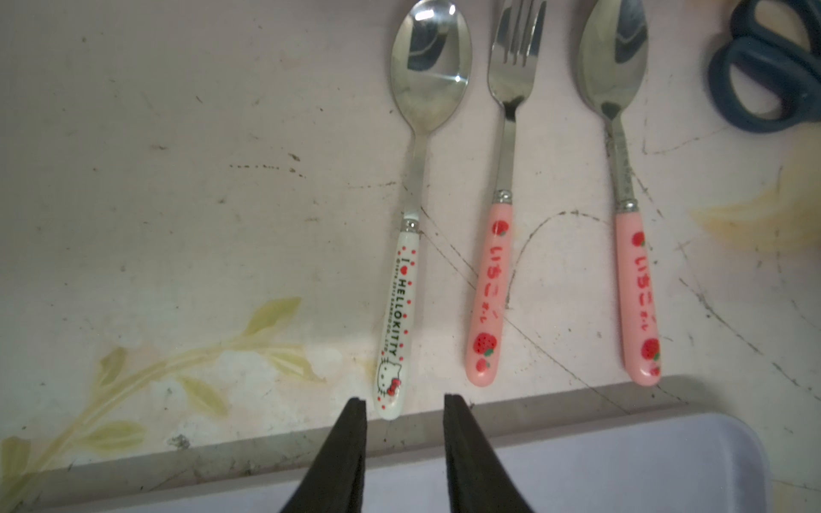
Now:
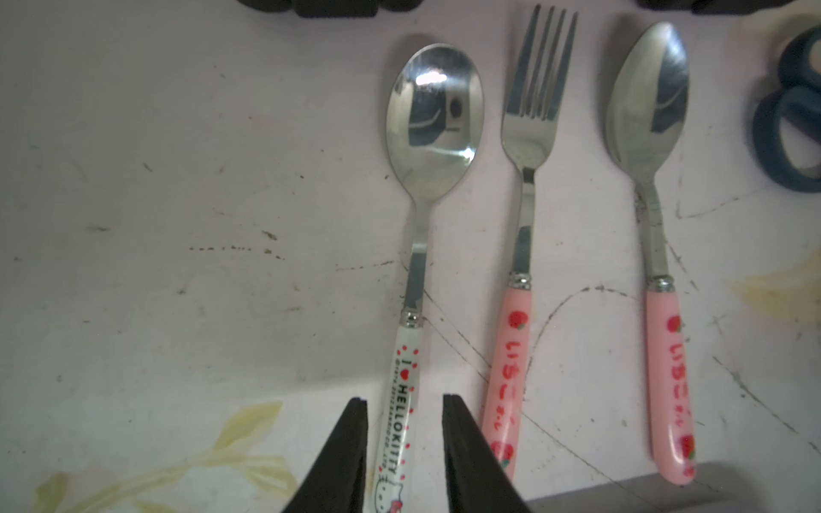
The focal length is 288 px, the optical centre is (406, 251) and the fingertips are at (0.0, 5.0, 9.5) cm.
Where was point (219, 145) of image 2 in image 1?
[255, 82]
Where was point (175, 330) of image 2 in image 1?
[216, 233]
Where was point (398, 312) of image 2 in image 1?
[399, 224]
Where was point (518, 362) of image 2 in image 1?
[500, 264]
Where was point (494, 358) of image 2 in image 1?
[481, 266]
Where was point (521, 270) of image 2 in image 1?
[504, 188]
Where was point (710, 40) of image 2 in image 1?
[671, 2]
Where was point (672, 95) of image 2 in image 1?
[632, 32]
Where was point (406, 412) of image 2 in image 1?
[404, 302]
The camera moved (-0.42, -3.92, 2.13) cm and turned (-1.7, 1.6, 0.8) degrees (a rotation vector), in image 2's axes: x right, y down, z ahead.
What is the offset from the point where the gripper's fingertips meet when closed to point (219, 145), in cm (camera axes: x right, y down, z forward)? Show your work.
Same point in image 1: (255, 82)
Lens distortion: small, but non-square pixels can throw off triangulation
Depth ≈ 10.9 cm
Right of the camera ≈ -7.1 cm
Down from the camera ≈ -3.7 cm
Offset = (right, down, depth) - fingertips = (-7.1, -3.7, 10.9) - (0.0, 5.0, 9.5) = (-7.1, -8.7, 1.4) cm
Between the fingers? no
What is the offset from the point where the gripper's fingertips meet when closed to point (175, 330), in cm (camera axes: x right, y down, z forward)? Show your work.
Same point in image 1: (216, 233)
Lens distortion: small
With the camera's turn undone = (216, 233) rotated by (1.7, -1.6, -0.8) degrees = (204, 227)
Shift in y = 227 - 330 = -103 px
Pixels from centre = 227 - 251 = -24 px
Depth = (focal length · move down - pixels from centre · move ahead) / shift = (288 · (-3.92) - (-24) · 2.13) / (-103) = (-1128.96 - (-51.12)) / (-103) = -1077.84 / (-103) = 10.5 cm
Right of the camera ≈ -8.4 cm
Down from the camera ≈ 2.7 cm
Offset = (right, down, depth) - fingertips = (-8.4, 2.7, 10.5) - (0.0, 5.0, 9.5) = (-8.4, -2.3, 1.0) cm
Between the fingers? no
